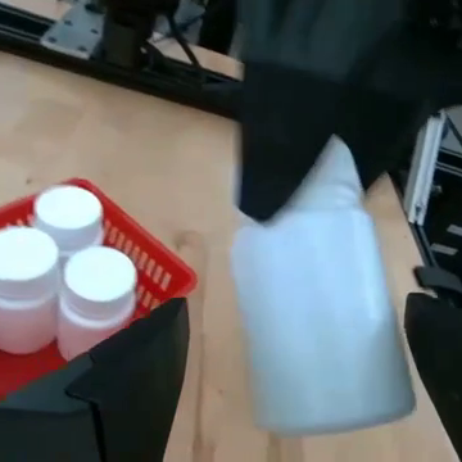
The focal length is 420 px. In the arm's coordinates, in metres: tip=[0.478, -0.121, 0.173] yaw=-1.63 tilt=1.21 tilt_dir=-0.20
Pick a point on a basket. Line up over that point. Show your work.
Basket: pixel (164, 262)
Where the gripper would land: (295, 307)
Offset right in the image ≈ -0.029 m
Offset up in the image ≈ 0.112 m
Image right, in the arm's axes = (cos(yaw), sin(yaw)) = (cos(-1.63), sin(-1.63)) = (-0.059, -0.998)
Image up, in the arm's axes = (-sin(yaw), cos(yaw)) = (0.998, -0.059)
Move = offset right × image right + offset up × image up = -0.029 × (-0.059, -0.998) + 0.112 × (0.998, -0.059) = (0.113, 0.022) m
Target = tip + move = (0.478, -0.121) + (0.113, 0.022) = (0.591, -0.099) m
Length of the move = √(0.113² + 0.022²) = 0.115 m
Lined up before moving (within 0.02 m)? 0.115 ≥ 0.02, so no
